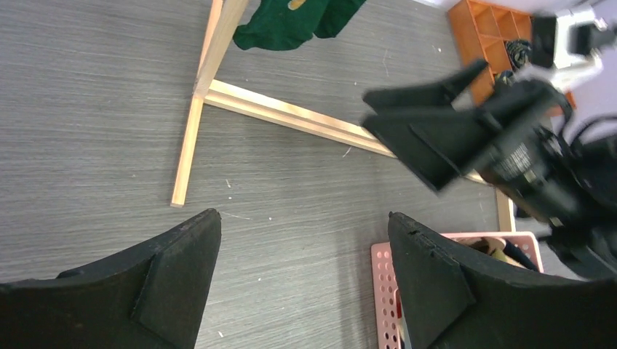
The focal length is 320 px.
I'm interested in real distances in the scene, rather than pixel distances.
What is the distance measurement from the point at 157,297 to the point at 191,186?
11.22 inches

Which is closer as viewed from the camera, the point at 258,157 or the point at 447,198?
the point at 258,157

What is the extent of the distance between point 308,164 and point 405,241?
0.318 metres

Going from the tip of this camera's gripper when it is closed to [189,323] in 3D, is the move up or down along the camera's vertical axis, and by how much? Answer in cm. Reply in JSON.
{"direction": "down", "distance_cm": 3.4}

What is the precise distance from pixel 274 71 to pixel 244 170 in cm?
15.5

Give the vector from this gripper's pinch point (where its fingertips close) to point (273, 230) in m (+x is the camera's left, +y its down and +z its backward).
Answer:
(0.040, 0.048, -0.240)

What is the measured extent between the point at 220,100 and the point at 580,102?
0.898 m

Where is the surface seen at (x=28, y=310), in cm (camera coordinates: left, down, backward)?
(4.5, 2.2, -5.0)

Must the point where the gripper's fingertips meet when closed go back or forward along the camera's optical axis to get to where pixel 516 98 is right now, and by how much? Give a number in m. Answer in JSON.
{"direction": "forward", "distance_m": 0.055}

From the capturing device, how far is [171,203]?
0.329 metres

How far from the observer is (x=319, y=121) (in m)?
0.409

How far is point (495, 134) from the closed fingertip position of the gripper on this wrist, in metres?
0.156

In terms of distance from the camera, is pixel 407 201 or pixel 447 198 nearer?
pixel 407 201

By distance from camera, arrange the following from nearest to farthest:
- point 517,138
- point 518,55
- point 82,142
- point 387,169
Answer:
point 517,138
point 82,142
point 387,169
point 518,55

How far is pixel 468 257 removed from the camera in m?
0.087

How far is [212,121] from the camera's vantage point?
385mm

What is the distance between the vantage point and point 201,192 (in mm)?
359

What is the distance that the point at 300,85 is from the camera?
1.506 feet

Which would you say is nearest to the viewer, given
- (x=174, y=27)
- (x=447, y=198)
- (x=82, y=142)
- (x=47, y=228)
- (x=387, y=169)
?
(x=47, y=228)

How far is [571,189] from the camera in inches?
10.27

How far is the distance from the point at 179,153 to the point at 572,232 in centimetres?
39.8

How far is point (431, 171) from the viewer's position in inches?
9.41

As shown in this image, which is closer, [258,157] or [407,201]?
[258,157]

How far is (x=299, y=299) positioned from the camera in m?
0.385

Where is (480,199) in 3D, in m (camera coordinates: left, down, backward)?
(-0.329, 0.044, -0.596)

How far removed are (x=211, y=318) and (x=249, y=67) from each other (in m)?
0.314

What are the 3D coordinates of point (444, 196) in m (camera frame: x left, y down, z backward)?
(-0.239, 0.035, -0.550)
